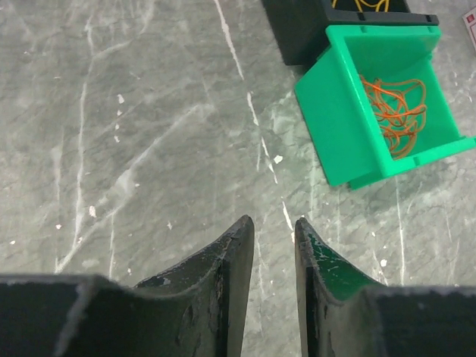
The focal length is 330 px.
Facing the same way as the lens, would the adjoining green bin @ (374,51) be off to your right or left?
right
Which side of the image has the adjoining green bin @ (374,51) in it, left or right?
right
